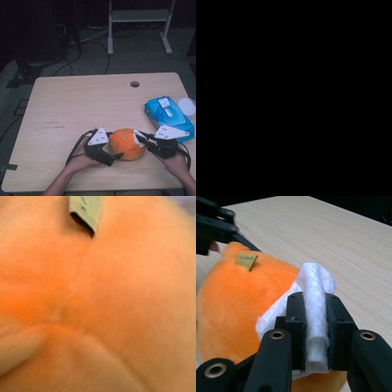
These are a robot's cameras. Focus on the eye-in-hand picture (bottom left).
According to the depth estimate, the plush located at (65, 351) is 68 mm from the camera.
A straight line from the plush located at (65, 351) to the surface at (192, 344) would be 30 mm long.
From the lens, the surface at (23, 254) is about 74 mm away.
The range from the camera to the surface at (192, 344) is 81 mm.
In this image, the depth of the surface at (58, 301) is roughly 70 mm.
